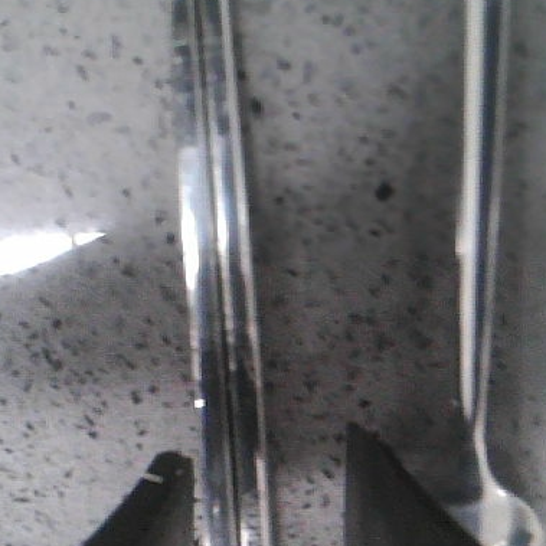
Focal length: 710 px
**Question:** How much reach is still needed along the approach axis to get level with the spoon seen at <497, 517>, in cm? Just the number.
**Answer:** 2.9

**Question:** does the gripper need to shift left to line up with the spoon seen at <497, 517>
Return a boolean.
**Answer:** false

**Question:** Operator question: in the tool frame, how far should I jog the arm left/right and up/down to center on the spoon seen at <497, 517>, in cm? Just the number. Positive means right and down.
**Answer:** 4.7, 2.4

